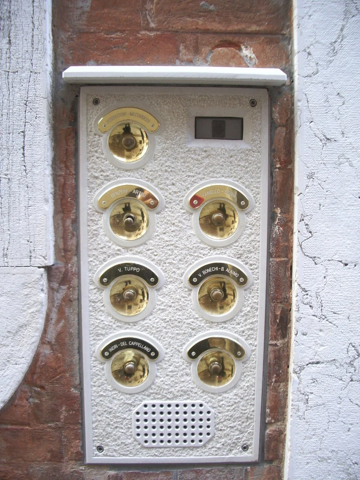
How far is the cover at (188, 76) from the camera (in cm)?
66.3
